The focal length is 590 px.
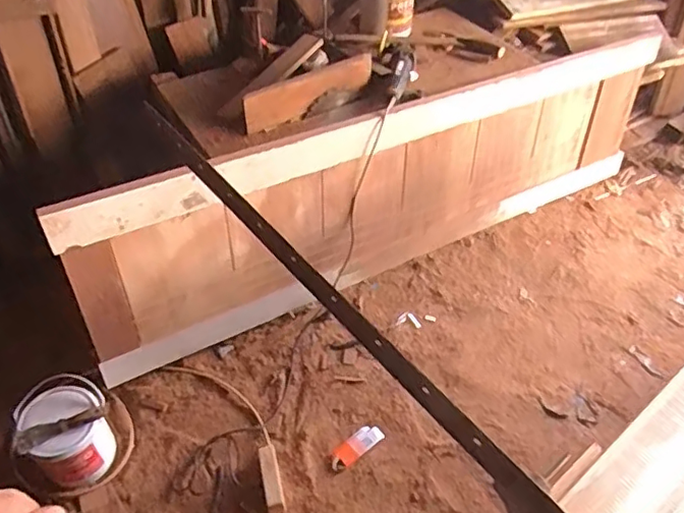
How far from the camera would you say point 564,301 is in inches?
79.95

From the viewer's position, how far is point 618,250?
7.250ft

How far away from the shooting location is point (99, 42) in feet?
6.321

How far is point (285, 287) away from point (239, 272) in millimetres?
169

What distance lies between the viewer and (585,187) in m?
2.418

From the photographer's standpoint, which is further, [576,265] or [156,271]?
[576,265]

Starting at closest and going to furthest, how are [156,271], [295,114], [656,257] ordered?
[156,271]
[295,114]
[656,257]

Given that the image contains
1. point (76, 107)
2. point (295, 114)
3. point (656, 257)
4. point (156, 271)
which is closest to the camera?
point (156, 271)

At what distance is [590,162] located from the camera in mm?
2399

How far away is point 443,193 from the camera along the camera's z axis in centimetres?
192.7

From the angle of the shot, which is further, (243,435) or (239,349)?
(239,349)

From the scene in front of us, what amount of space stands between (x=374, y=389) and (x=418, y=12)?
1.379 m

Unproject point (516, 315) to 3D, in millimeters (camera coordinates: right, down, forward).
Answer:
(577, 193, 1935)

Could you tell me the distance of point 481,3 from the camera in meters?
2.534

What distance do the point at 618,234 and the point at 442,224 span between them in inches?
30.58

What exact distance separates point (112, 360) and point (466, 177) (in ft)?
4.044

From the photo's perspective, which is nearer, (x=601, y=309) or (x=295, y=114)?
(x=295, y=114)

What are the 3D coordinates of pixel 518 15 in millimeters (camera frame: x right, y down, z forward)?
(651, -888, 2160)

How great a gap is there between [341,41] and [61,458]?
1489mm

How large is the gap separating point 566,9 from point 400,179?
108.5 centimetres

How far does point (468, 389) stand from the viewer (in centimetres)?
168.7

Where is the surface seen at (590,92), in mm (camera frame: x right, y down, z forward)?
(902, -596, 2121)

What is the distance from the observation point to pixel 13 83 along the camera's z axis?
6.273 ft
